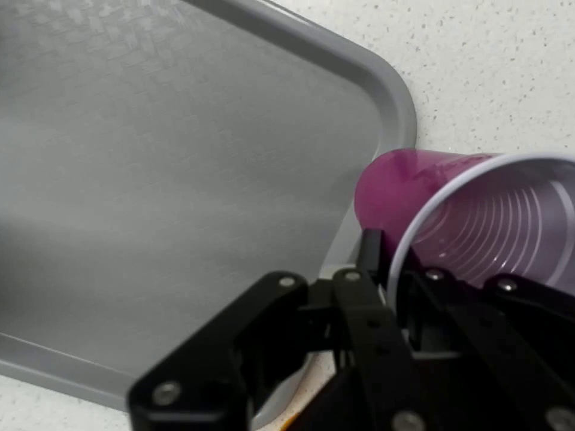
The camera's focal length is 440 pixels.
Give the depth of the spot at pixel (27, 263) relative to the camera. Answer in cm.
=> The distance between the lens and the spot at pixel (27, 263) is 31.3 centimeters.
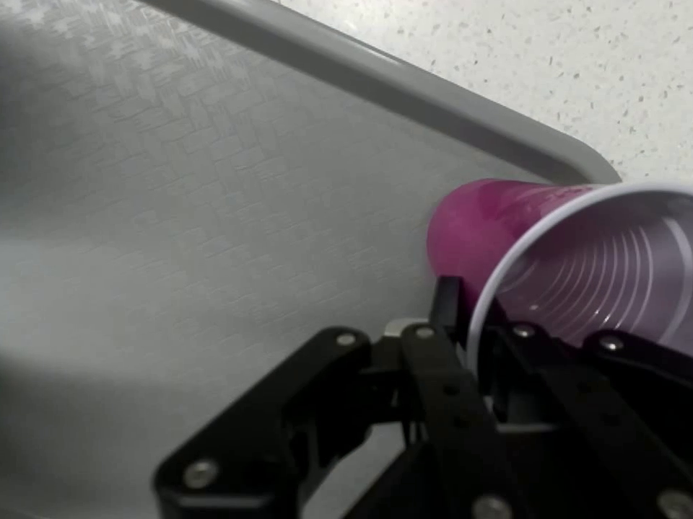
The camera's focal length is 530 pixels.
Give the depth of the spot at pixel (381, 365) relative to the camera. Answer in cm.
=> The distance between the lens and the spot at pixel (381, 365) is 12.3 centimeters.
